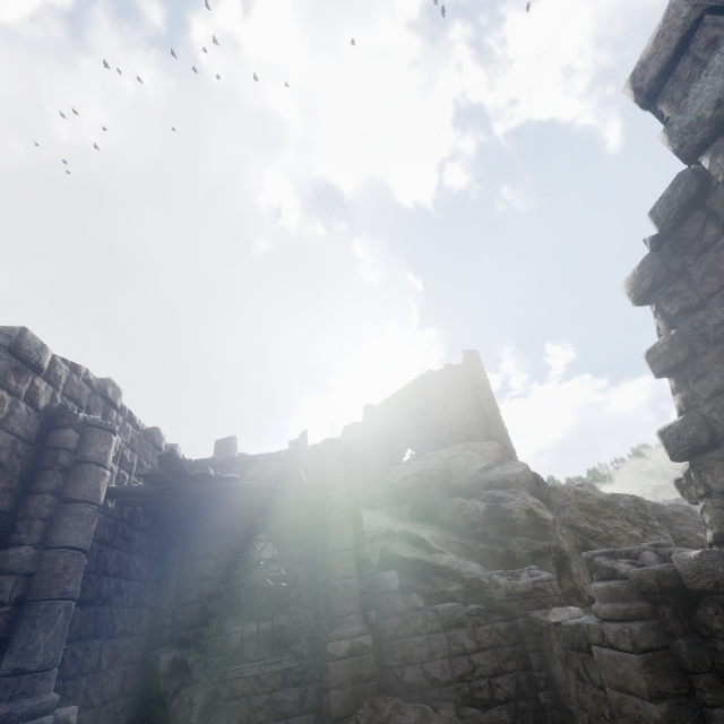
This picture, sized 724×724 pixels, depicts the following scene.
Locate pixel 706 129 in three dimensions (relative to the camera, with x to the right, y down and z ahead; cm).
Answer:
(288, -194, 303)

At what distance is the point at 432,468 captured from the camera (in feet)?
57.1

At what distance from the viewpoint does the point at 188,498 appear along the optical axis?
6996 millimetres

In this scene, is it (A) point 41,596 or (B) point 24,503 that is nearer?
(A) point 41,596

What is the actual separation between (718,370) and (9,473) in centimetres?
897

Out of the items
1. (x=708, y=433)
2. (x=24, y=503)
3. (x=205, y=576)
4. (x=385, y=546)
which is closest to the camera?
(x=708, y=433)

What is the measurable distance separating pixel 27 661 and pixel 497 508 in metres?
14.2

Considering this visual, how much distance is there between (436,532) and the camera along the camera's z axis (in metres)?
14.5

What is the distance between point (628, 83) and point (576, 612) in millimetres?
9335

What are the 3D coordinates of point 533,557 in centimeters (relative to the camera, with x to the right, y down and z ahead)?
(627, 714, 1325)

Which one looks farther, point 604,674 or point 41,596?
point 604,674

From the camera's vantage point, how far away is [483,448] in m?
20.5

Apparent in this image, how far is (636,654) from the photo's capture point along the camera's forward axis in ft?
15.1

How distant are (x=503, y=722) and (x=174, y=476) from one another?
856 cm

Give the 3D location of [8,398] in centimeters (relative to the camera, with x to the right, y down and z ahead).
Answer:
(-480, 50, 491)

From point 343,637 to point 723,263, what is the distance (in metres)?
9.40

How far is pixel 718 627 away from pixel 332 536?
723 centimetres

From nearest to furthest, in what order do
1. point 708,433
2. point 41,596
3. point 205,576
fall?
point 708,433, point 41,596, point 205,576

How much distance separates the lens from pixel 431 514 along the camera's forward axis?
54.7 ft

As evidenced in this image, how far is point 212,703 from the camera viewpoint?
25.3 feet

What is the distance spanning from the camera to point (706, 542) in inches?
829

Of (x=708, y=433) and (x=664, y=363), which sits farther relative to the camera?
(x=664, y=363)

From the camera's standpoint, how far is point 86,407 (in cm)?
652
